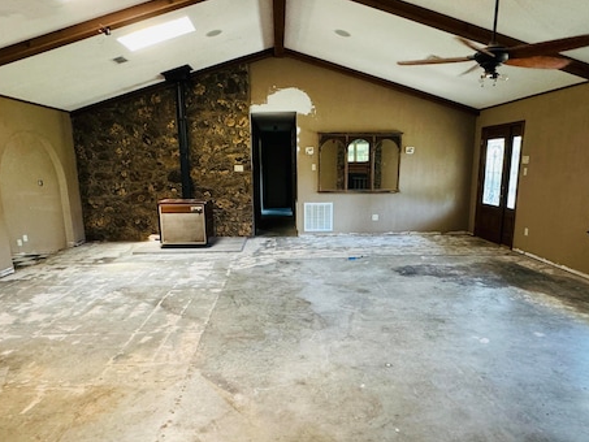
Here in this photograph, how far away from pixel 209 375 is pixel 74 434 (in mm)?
908

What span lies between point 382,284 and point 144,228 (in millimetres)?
5162

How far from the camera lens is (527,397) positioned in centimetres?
254

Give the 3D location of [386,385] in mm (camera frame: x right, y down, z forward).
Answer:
(650, 1161, 2699)

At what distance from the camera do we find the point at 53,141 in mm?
7008

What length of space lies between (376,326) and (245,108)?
5.52 m

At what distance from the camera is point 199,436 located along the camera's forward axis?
7.23 ft

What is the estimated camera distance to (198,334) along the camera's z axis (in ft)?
11.6

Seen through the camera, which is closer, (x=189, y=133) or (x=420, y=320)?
(x=420, y=320)

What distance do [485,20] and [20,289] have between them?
626cm

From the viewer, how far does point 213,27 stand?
5.67 metres

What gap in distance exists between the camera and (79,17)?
420 cm

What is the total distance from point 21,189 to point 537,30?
7594mm

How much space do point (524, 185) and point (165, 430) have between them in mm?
6453

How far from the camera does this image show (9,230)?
20.9 ft

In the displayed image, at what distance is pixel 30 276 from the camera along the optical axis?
5488 mm

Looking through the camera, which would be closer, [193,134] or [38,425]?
[38,425]

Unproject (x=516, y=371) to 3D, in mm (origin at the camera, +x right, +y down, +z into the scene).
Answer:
(1663, 1126, 2859)

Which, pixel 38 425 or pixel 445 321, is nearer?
pixel 38 425

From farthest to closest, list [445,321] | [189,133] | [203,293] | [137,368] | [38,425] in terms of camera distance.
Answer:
1. [189,133]
2. [203,293]
3. [445,321]
4. [137,368]
5. [38,425]

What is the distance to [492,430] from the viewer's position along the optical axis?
222 cm

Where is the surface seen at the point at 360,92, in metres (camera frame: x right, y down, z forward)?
(1.31, -2.49, 7.92)

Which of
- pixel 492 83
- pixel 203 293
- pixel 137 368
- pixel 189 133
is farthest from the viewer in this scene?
pixel 189 133
